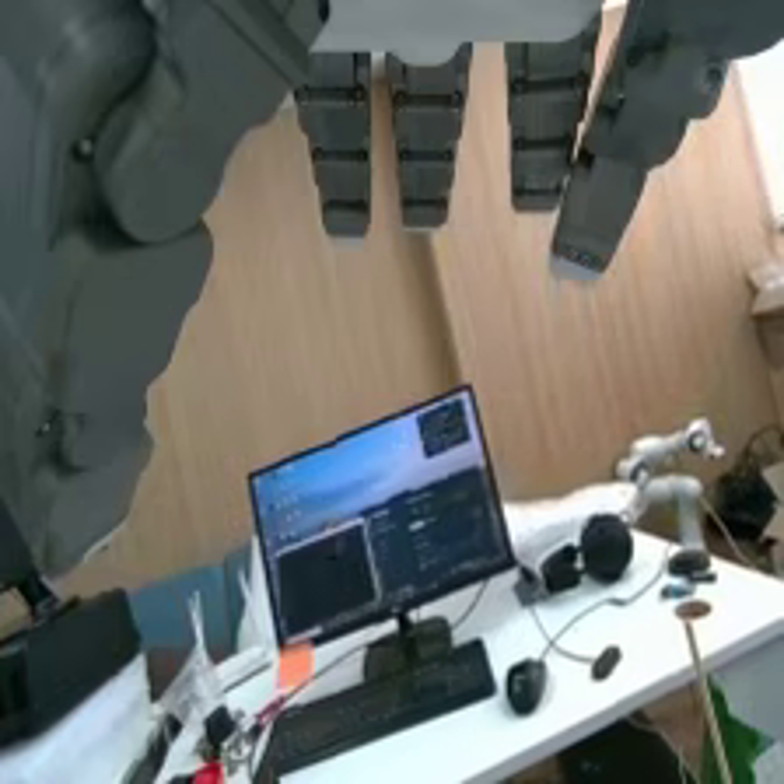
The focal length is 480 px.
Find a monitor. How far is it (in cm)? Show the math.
Position in the image: (376, 516)
Edges: (265, 568), (491, 474)
Size in the image = sqrt((491 - 265)^2 + (568 - 474)^2) = 245 px
Actual size: about 53.1 cm
Depth = focal length * actual size / size in the image = 480 * 53.1 / 245 = 104.0 cm
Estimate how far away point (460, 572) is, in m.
1.048
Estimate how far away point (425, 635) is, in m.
1.079
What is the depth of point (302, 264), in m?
2.851
